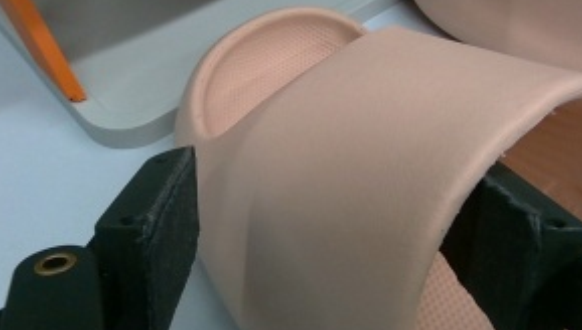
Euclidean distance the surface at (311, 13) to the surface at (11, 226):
14.3 cm.
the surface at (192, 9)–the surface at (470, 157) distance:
20.7 cm.
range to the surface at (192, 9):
23.9 cm.
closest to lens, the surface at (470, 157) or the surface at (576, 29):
The surface at (470, 157).
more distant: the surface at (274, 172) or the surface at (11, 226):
The surface at (11, 226).
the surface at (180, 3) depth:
24.2 cm.
